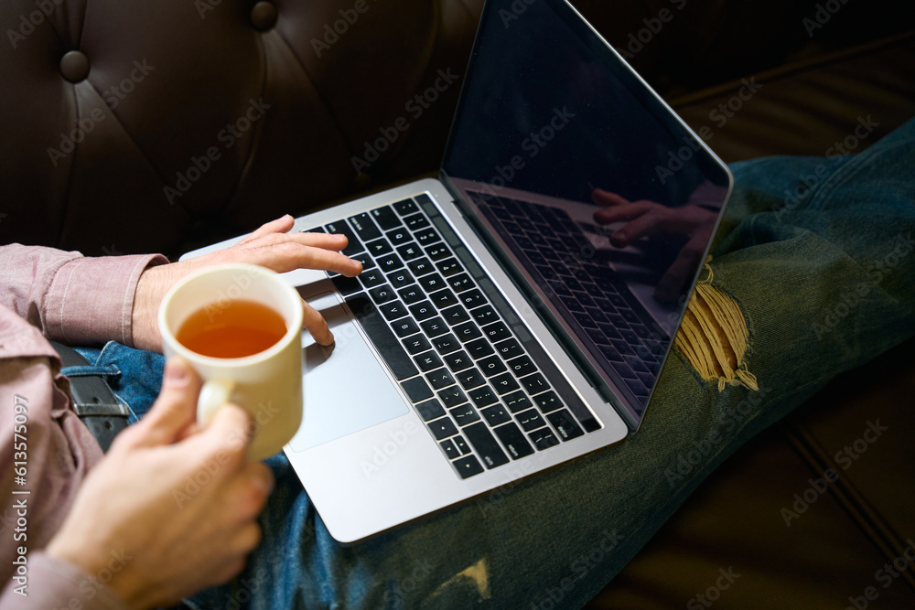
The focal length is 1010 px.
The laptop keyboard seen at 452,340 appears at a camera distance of 72.8 cm.
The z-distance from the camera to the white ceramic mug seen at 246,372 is 51.6 cm.
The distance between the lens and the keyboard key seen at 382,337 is 72.8 cm.
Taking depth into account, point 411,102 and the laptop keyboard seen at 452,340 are 27.2 cm apart.
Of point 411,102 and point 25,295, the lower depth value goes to point 25,295.
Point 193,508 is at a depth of 53.8 cm.
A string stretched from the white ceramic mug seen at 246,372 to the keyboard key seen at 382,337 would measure 21.9 cm.
